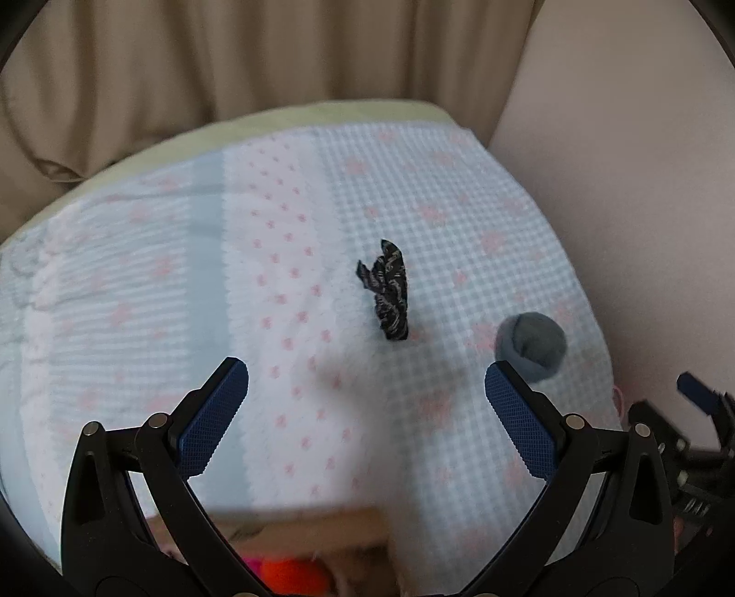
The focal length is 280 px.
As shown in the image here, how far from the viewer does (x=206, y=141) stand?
518 millimetres

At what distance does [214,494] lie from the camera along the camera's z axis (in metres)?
0.24

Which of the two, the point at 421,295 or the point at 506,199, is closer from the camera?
the point at 421,295

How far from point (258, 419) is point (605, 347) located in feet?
1.81

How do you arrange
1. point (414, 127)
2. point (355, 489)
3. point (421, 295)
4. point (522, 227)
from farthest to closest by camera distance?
point (414, 127) → point (522, 227) → point (421, 295) → point (355, 489)

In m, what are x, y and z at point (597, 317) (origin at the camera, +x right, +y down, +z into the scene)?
(0.548, 0.085, 0.503)

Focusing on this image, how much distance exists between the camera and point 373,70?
24.37 inches

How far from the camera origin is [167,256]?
1.237 feet

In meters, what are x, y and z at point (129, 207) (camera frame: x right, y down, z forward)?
(-0.492, -0.154, 0.415)

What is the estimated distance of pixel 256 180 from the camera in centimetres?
46.1

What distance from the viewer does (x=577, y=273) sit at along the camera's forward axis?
1.807ft

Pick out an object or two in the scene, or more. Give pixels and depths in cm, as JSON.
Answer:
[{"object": "small dark patterned cloth", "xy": [387, 291], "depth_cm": 35.9}]

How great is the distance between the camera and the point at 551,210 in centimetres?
58.9

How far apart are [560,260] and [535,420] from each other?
1.564ft

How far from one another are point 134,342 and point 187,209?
0.25 meters

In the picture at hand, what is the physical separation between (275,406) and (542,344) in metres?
0.34

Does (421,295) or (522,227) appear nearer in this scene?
(421,295)

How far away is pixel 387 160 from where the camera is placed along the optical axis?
511 mm
